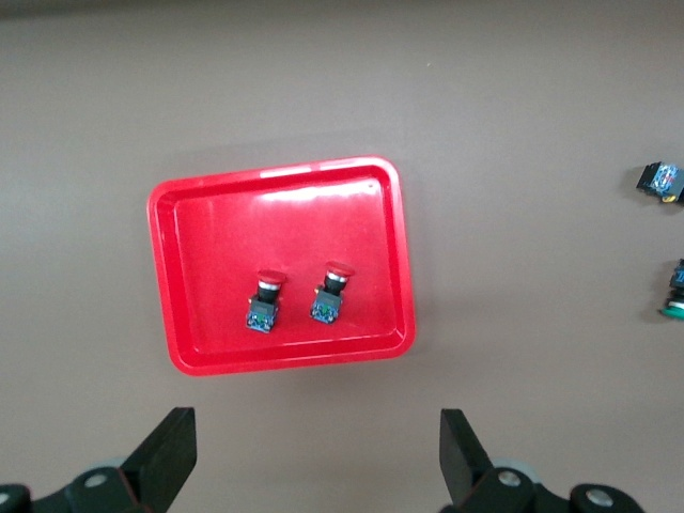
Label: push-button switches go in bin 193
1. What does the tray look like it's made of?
Shiny plastic
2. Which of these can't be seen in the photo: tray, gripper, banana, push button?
Banana
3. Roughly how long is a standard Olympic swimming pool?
50 metres
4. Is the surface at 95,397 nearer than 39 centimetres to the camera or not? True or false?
false
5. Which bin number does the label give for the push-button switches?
The label says they go in bin 193.
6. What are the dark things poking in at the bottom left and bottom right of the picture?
They are the black fingers of a gripper.
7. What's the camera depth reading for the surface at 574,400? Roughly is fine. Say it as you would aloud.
fifty-seven centimetres
